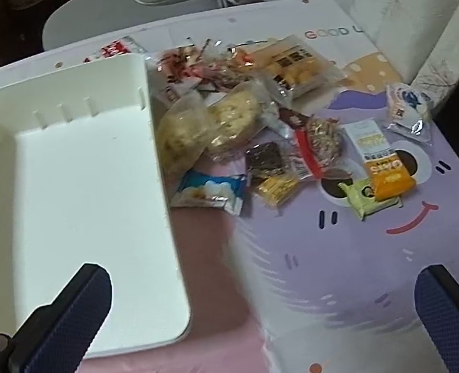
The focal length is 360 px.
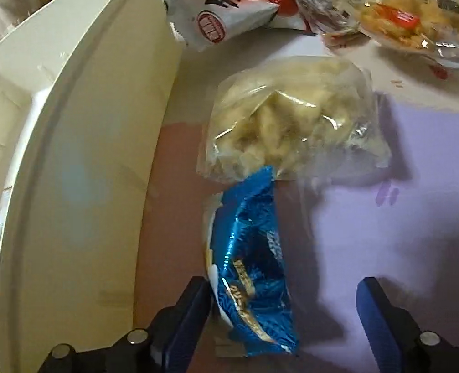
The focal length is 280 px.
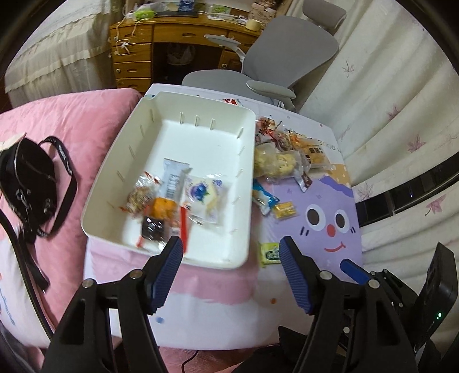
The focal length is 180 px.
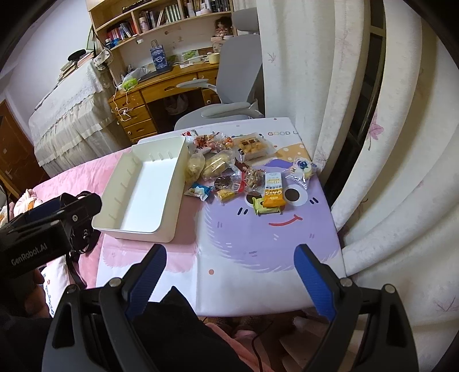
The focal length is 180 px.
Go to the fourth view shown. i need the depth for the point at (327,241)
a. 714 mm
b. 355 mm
b

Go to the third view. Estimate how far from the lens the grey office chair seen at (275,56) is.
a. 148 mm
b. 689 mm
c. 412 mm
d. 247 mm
b

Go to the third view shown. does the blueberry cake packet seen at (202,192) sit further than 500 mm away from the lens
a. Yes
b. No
b

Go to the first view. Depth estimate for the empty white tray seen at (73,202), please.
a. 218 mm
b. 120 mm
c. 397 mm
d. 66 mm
c

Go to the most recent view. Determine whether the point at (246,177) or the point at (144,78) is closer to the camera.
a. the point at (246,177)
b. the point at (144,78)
a

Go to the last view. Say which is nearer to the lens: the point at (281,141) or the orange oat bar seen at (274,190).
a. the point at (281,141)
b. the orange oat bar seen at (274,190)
b

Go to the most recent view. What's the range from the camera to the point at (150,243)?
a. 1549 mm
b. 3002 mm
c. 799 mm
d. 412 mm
d

